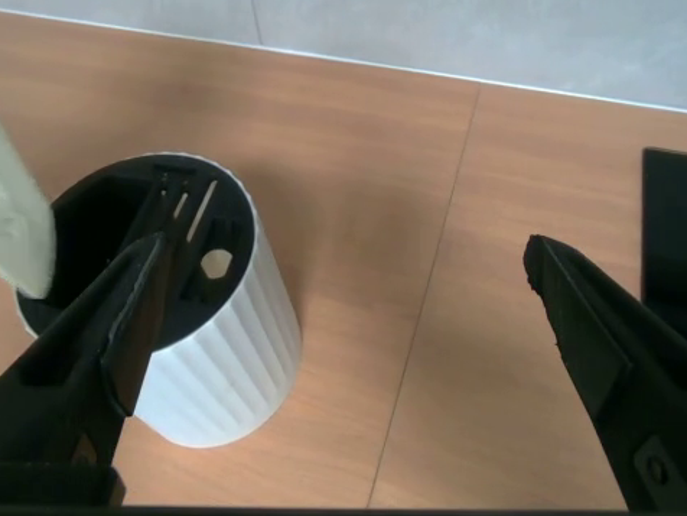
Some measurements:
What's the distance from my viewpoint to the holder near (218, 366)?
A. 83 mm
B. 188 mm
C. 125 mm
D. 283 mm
D.
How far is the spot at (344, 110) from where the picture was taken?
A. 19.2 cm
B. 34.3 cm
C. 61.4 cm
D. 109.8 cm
C.
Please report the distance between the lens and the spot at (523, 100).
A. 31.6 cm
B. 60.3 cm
B.
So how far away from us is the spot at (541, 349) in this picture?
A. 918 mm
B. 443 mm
B.
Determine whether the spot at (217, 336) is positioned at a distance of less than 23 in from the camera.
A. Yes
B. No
A.
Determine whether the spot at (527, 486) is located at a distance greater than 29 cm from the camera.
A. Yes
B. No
A.
